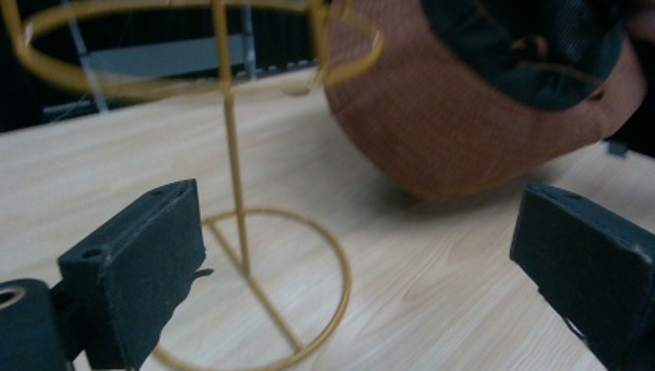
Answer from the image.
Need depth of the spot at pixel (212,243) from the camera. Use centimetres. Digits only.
30
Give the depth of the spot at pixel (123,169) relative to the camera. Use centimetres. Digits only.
38
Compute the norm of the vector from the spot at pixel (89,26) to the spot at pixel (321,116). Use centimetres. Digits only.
166
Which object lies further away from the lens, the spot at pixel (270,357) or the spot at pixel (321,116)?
spot at pixel (321,116)
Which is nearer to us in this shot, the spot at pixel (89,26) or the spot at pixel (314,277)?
spot at pixel (314,277)
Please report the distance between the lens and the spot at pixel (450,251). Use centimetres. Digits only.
30
